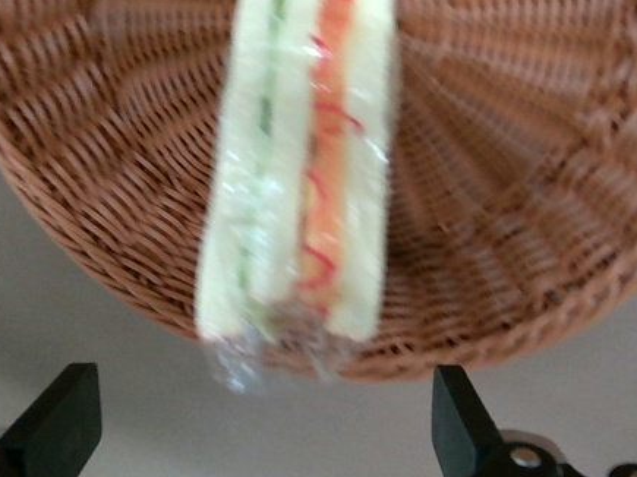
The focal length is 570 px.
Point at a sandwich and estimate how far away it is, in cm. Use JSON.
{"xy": [300, 126], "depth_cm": 16.4}
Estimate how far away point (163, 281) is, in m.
0.248
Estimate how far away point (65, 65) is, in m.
0.239
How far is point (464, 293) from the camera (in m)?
0.244
